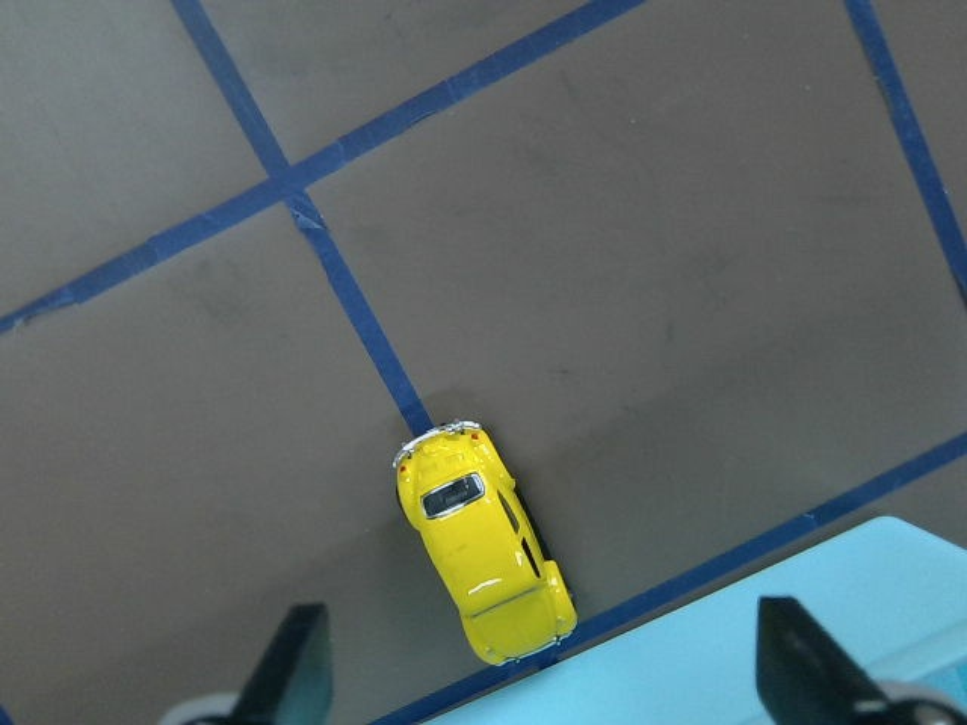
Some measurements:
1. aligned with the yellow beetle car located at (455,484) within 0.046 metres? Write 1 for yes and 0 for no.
1
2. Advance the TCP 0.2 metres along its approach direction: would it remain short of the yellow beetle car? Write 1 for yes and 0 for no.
0
